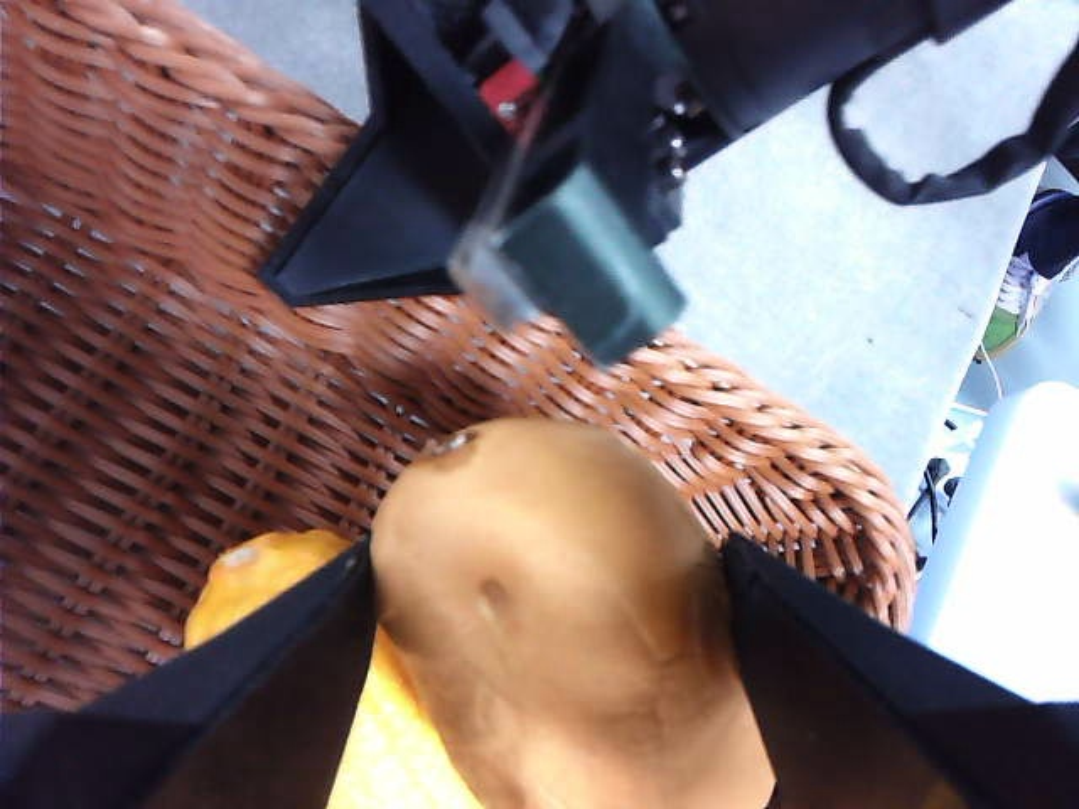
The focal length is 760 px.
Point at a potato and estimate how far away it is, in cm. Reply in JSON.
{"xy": [557, 616], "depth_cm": 11.3}
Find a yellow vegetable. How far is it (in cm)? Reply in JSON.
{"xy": [395, 766], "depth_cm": 13.3}
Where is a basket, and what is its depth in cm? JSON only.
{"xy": [189, 417], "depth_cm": 21.5}
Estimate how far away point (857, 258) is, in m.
0.367
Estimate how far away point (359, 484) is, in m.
0.230
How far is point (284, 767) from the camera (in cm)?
9.9
